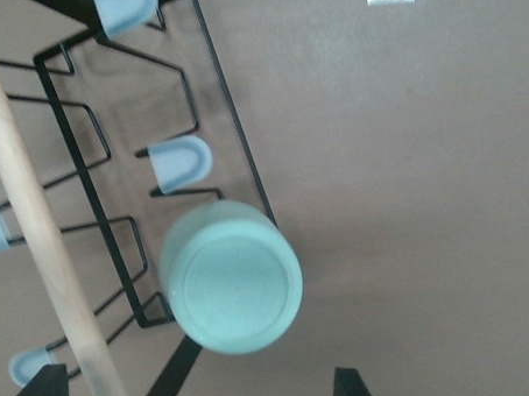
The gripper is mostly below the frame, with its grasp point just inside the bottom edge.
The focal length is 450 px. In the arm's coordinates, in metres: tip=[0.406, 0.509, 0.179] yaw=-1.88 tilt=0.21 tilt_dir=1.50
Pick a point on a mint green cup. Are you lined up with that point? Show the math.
Mint green cup: at (230, 273)
Going straight down, the gripper lands at: (231, 325)
Gap right in the image ≈ 0.000 m
Gap up in the image ≈ 0.025 m
Image right, in the arm's axes = (cos(yaw), sin(yaw)) = (cos(-1.88), sin(-1.88)) = (-0.304, -0.953)
Image up, in the arm's axes = (-sin(yaw), cos(yaw)) = (0.953, -0.304)
Move = gap right · image right + gap up · image up = 0.000 · (-0.304, -0.953) + 0.025 · (0.953, -0.304) = (0.024, -0.008) m
New position = tip + move = (0.406, 0.509) + (0.024, -0.008) = (0.430, 0.501) m
Length of the move = √(0.024² + (-0.008)²) = 0.025 m
Lined up (within 0.02 m)? 0.025 ≥ 0.02, so no
